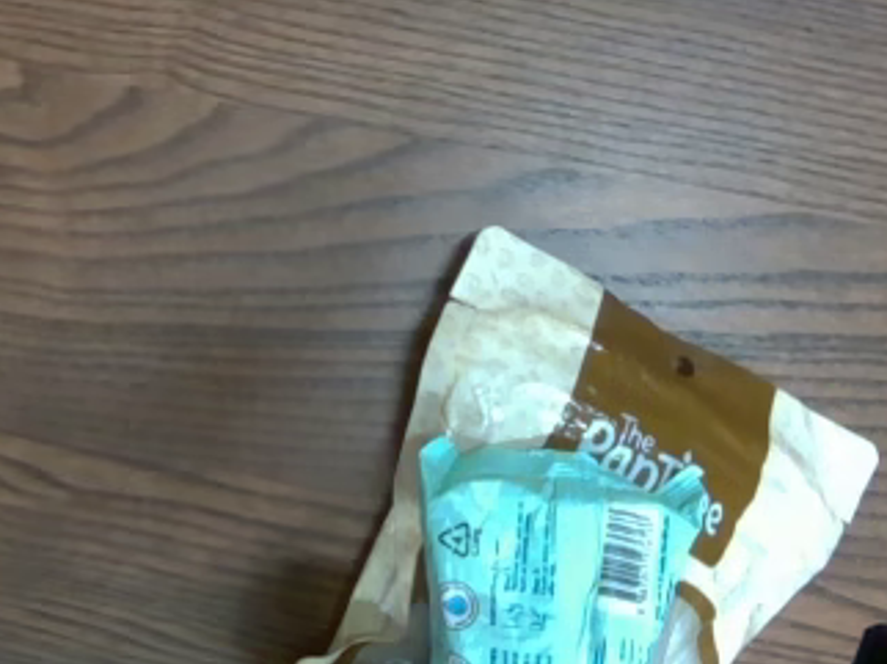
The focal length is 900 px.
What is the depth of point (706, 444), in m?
0.270
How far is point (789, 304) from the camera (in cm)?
29.6
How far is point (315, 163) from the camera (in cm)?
29.6
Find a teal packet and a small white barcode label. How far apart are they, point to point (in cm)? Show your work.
Teal packet: pixel (555, 544), depth: about 24.3 cm
Small white barcode label: pixel (629, 544), depth: about 24.2 cm
Difference across the image: about 2.0 cm
Depth difference = 24.3 - 24.2 = 0.1 cm
Total distance = sqrt(difference across the image^2 + depth difference^2) = sqrt(2.0^2 + 0.1^2) = 2.0 cm
